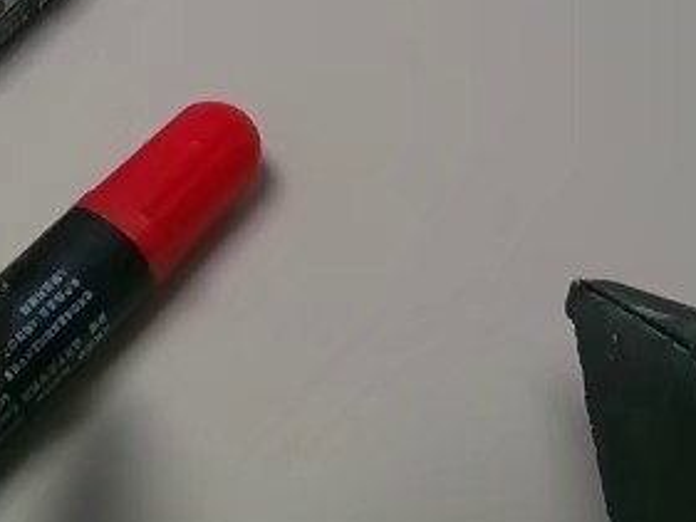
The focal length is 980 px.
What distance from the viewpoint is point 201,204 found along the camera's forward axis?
0.153 m

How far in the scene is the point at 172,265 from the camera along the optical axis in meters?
0.150

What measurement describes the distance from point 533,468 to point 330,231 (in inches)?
1.98

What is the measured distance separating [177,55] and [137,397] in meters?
0.068

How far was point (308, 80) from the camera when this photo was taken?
183 millimetres

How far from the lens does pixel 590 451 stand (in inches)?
6.20

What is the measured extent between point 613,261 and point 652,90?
0.133 ft

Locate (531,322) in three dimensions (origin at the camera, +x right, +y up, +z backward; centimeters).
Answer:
(3.0, -1.0, -16.7)

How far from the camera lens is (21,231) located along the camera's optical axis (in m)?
0.158

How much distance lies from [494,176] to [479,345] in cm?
3.4

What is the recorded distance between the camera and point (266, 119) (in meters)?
0.177

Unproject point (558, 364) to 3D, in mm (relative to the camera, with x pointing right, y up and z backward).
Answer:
(33, -17, -164)

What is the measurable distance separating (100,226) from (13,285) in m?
0.016

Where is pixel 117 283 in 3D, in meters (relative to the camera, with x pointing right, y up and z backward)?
(-0.034, -0.003, -0.141)

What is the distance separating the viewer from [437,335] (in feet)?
0.533

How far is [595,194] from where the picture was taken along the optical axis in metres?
0.181

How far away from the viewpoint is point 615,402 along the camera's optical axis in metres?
0.115
